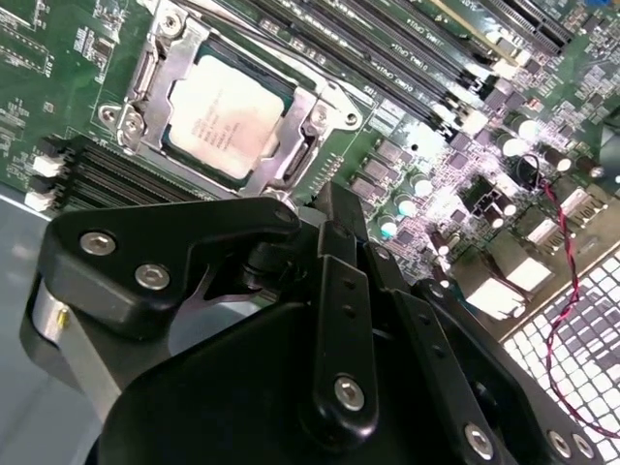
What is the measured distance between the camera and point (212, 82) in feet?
0.52

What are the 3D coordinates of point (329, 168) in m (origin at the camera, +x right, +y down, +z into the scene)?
(0.010, -0.029, 0.184)

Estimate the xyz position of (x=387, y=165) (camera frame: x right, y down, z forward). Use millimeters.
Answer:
(36, -30, 179)

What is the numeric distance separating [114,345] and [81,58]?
0.15m

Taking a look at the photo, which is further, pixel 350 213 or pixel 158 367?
pixel 350 213

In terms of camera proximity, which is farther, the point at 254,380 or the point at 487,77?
the point at 487,77

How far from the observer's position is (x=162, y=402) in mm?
57

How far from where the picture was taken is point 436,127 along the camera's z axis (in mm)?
165

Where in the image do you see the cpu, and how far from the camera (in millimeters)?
[225, 115], 165 millimeters

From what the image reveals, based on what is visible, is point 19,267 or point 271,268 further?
point 19,267

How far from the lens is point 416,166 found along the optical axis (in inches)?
7.16

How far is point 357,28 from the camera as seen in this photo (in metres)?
0.15

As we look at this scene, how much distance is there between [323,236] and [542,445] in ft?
0.24

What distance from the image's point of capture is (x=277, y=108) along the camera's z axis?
162 mm

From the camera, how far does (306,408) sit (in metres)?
0.06

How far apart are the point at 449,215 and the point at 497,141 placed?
0.136ft

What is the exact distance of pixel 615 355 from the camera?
0.14 metres

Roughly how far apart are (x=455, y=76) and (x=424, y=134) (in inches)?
1.07
